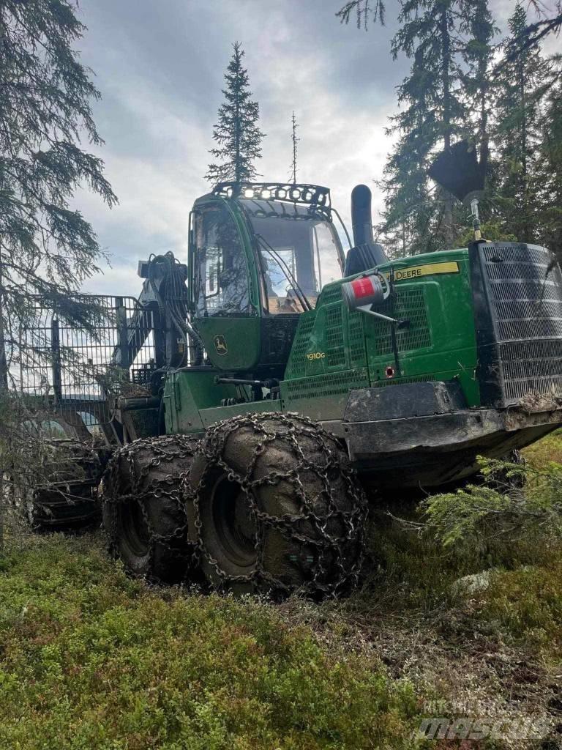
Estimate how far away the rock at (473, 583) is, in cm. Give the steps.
Opposite edges: (451, 589), (490, 579)
Real span: about 29.5 cm
Span in pixels = sqrt((490 - 451)^2 + (589 - 579)^2) = 40 px
Focal length: about 600 px
Depth = focal length * real span / span in pixels = 600 * 29.5 / 40 = 442.5 cm
